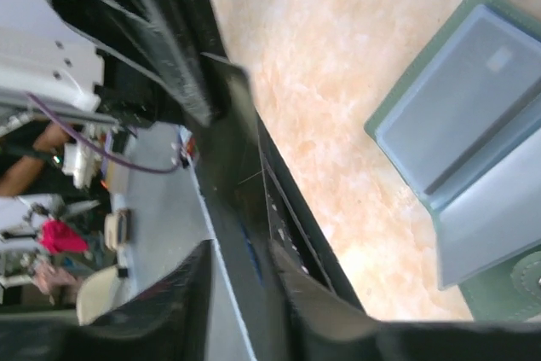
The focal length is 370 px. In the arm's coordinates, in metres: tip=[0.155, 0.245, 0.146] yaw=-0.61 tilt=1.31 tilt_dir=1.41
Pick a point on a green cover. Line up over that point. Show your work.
Green cover: pixel (480, 291)
Where the gripper would land: (435, 252)
Gap right in the image ≈ 0.034 m
Gap up in the image ≈ -0.020 m
Image right, in the arm's axes = (cos(yaw), sin(yaw)) = (cos(-0.61), sin(-0.61)) = (0.820, -0.573)
Image up, in the arm's axes = (-sin(yaw), cos(yaw)) = (0.573, 0.820)
Move = gap right * image right + gap up * image up = 0.034 * (0.820, -0.573) + (-0.020) * (0.573, 0.820) = (0.016, -0.036) m
Target = tip + move = (0.155, 0.245) + (0.016, -0.036) = (0.171, 0.209) m
Length of the move = sqrt(0.016^2 + (-0.036)^2) = 0.039 m
Lined up before moving (within 0.02 m)? 0.039 >= 0.02, so no
